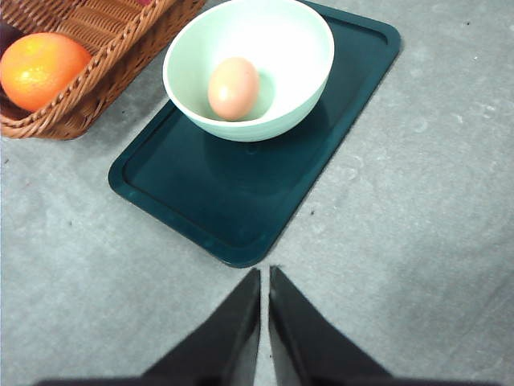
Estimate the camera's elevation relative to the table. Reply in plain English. It's 10.4 inches up.
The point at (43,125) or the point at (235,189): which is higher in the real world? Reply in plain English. It's the point at (43,125).
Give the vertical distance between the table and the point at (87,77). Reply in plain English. It's 2.5 inches up.
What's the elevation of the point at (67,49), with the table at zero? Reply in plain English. It's 2.5 inches up.
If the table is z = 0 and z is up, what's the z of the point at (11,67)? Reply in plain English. Its height is 2.8 inches.
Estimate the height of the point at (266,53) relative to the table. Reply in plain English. It's 1.0 inches up.
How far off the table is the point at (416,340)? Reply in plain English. Its height is 0.0 inches.
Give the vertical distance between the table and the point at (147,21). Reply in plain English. It's 2.4 inches up.
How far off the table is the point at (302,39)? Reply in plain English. Its height is 1.7 inches.
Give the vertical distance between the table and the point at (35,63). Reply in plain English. It's 2.8 inches up.
